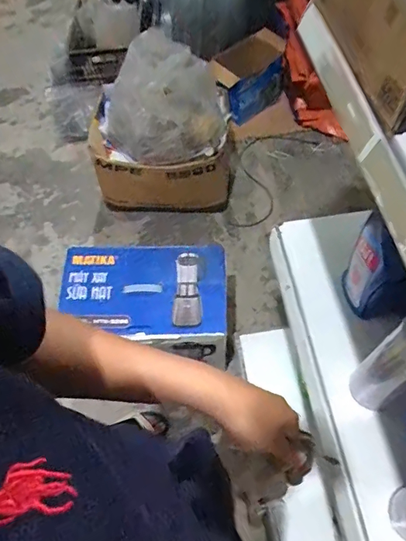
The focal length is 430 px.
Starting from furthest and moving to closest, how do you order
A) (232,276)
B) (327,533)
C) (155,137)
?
(232,276), (155,137), (327,533)

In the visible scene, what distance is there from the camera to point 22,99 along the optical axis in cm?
184.2

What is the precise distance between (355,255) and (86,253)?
2.392 ft

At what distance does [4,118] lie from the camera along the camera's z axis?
184.1 centimetres

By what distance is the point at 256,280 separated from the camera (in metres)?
1.425

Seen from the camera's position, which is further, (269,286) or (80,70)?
(80,70)

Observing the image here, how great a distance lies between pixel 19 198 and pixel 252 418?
4.749ft

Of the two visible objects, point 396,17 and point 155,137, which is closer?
point 396,17

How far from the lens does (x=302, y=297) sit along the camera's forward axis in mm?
743

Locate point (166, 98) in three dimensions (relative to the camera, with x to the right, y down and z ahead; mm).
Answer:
(-105, -501, 1262)

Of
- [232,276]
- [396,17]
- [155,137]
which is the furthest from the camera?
[232,276]

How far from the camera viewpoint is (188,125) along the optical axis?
1231 millimetres

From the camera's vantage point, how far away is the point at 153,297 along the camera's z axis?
3.604 ft

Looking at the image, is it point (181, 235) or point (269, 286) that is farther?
point (181, 235)

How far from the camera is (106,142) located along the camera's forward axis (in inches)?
53.22

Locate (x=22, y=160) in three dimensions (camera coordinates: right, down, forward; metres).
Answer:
(-0.718, -0.438, 1.723)

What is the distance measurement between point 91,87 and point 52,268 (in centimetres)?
89.4

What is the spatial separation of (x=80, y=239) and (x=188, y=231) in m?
0.394

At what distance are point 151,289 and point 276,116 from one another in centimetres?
107.0

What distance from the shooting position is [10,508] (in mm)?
152

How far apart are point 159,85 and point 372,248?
92.6cm

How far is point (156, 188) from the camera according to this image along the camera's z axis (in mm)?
1436

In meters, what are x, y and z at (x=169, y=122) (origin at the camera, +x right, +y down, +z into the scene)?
(-0.093, -0.408, 1.201)
